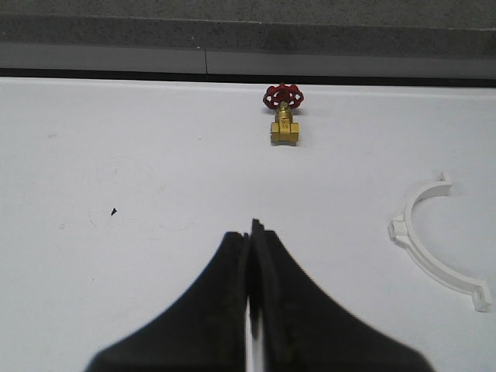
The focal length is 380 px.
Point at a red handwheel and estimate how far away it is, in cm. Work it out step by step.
Position in the image: (290, 94)
Opposite edges: (263, 96), (302, 95)
Apparent size = sqrt((302 - 263)^2 + (96 - 95)^2) = 39 px
Actual size: about 5.0 cm
Depth = focal length * actual size / apparent size = 380 * 5.0 / 39 = 48.7 cm
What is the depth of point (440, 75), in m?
0.554
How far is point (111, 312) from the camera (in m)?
0.338
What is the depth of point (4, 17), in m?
0.479
